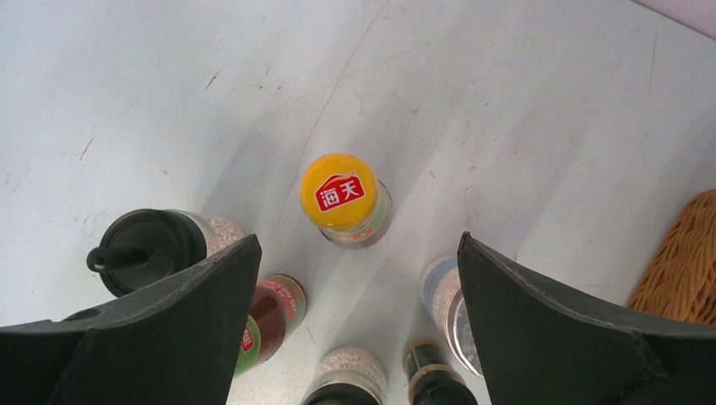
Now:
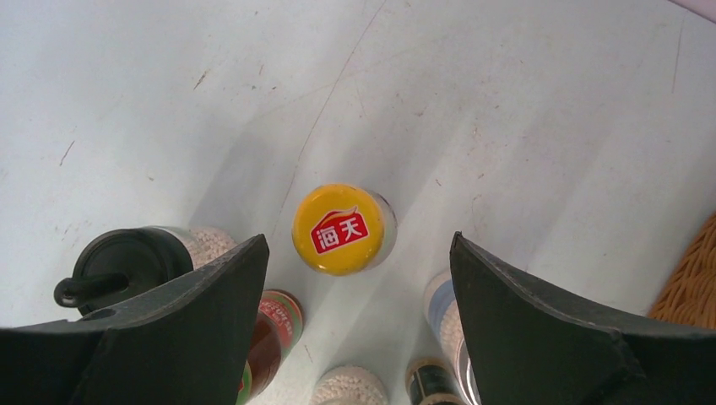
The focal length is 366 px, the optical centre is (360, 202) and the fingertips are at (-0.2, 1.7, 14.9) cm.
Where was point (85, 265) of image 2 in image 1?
[111, 239]
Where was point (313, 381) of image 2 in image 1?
[315, 362]
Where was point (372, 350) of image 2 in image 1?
[371, 331]
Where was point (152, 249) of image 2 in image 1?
[172, 228]
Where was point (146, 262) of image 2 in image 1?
[166, 240]
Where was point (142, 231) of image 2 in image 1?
[163, 212]
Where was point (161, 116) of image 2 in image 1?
[174, 115]
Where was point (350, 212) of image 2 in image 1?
[349, 176]
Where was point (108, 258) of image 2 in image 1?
[131, 234]
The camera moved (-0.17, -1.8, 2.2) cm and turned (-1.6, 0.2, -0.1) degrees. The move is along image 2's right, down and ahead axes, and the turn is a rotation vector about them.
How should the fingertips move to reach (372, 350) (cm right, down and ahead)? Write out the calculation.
Match in image 1: (371, 331)
Lens distortion: small
Without the rotation = (371, 331) rotated by (1.6, -0.2, 0.1) degrees = (369, 320)
Parallax in y = 320 - 350 = -30 px
Pixels from centre = 320 - 202 = 118 px
Depth = (focal length * move down - pixels from centre * move ahead) / parallax = (366 * (-1.8) - 118 * 2.2) / (-30) = (-658.8 - 259.6) / (-30) = -918.4 / (-30) = 30.6 cm
Right of the camera = (x - centre x) * depth / focal length = (372 - 360) * 30.6 / 366 = 1.0 cm
Down from the camera = (y - centre y) * depth / focal length = (350 - 202) * 30.6 / 366 = 12.4 cm
From the fingertips = (right, down, depth) - fingertips = (1.0, 12.4, 30.6) - (-0.2, 1.7, 14.9) = (1.2, 10.7, 15.7) cm
Would the fingertips close on that exact spot? no
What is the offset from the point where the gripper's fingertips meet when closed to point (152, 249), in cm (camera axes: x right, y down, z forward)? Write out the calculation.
Match in image 1: (172, 228)
Lens distortion: small
Without the rotation = (172, 228) rotated by (1.6, -0.2, 0.1) degrees = (171, 217)
Parallax in y = 217 - 249 = -32 px
Pixels from centre = 217 - 202 = 15 px
Depth = (focal length * move down - pixels from centre * move ahead) / parallax = (366 * (-1.8) - 15 * 2.2) / (-32) = (-658.8 - 33) / (-32) = -691.8 / (-32) = 21.6 cm
Right of the camera: about -12.5 cm
Down from the camera: about 2.8 cm
From the fingertips = (right, down, depth) - fingertips = (-12.5, 2.8, 21.6) - (-0.2, 1.7, 14.9) = (-12.3, 1.1, 6.7) cm
Would the fingertips close on that exact spot? no
